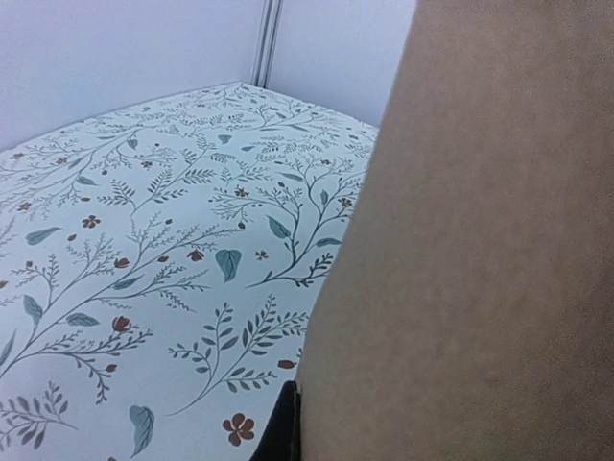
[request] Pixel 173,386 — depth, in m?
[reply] 0.150 m
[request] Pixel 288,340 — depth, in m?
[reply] 0.192 m
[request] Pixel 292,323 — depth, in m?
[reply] 0.203 m
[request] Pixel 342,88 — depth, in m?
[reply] 0.644 m
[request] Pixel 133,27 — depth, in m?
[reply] 0.384 m
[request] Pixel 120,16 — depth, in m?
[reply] 0.355 m
